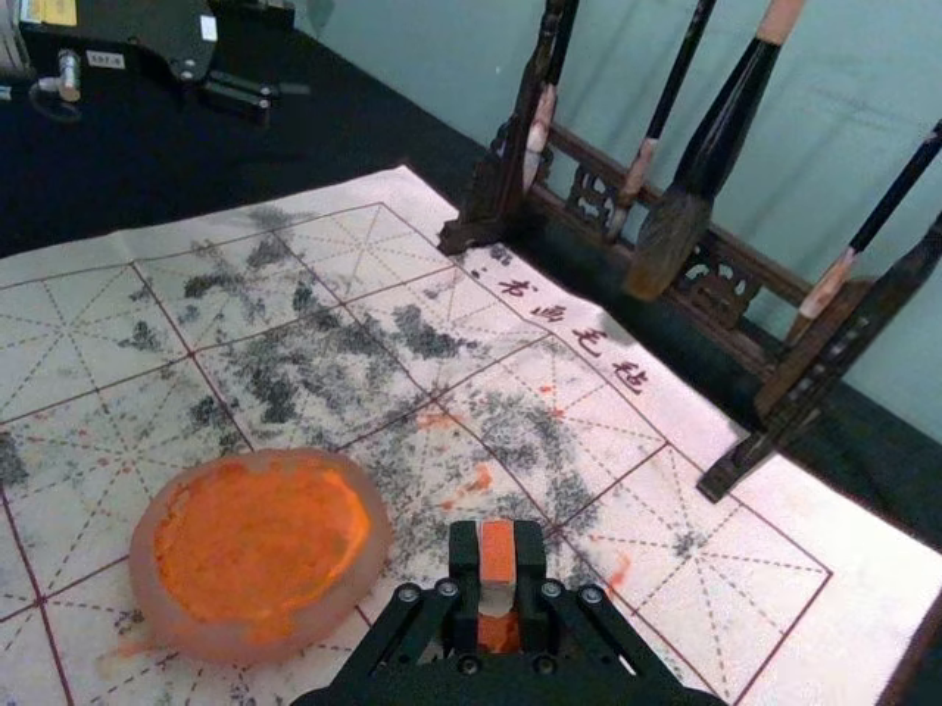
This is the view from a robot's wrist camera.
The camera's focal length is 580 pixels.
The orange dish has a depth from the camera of 22.9 centimetres.
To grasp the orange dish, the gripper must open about 9.8 centimetres.
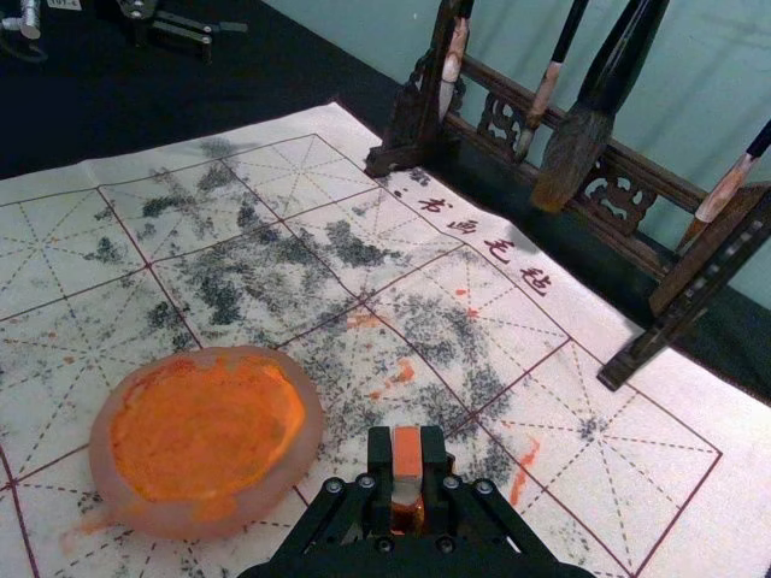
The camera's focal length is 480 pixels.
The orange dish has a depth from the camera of 20.6 centimetres.
